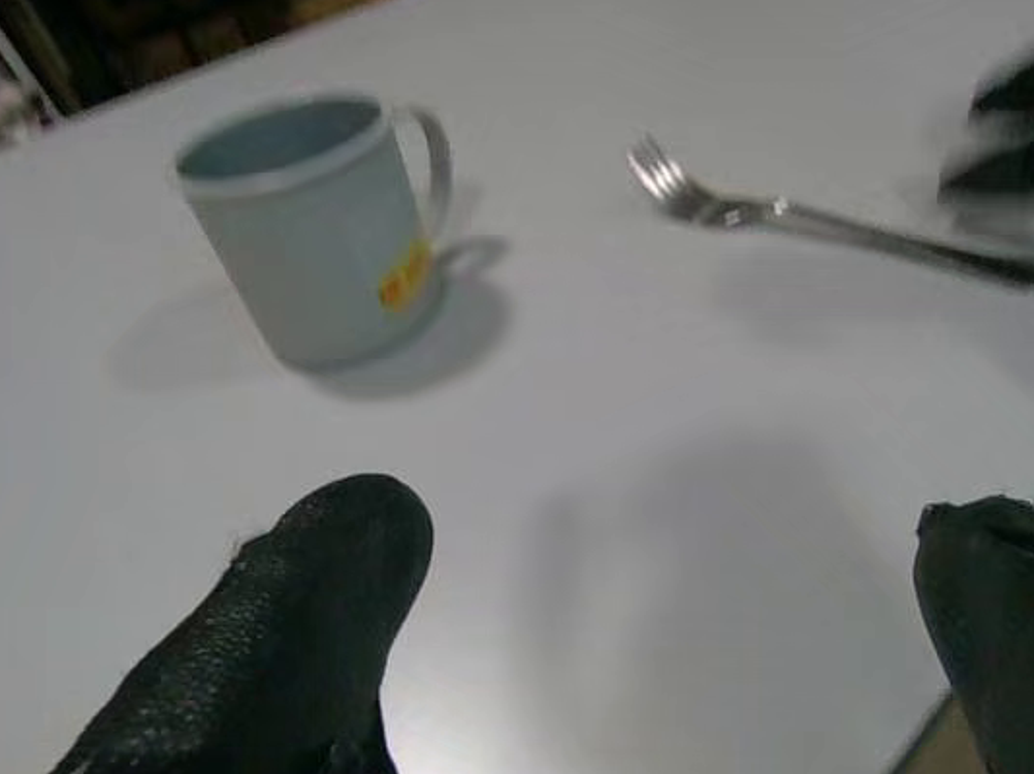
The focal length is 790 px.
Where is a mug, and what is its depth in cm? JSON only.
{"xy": [295, 189], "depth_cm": 24.9}
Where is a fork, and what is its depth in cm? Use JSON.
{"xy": [683, 198], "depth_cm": 35.3}
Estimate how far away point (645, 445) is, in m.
0.26
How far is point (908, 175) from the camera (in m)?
0.35
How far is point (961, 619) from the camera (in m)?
0.09
